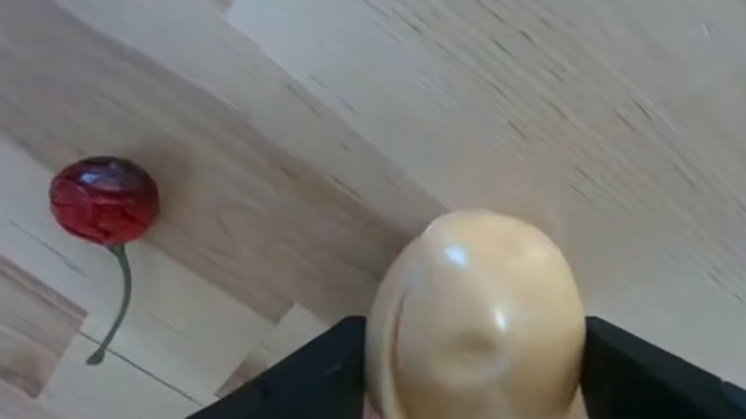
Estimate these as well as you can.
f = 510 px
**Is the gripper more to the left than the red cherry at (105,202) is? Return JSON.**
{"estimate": false}

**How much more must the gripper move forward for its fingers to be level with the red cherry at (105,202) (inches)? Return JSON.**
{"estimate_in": 0.2}

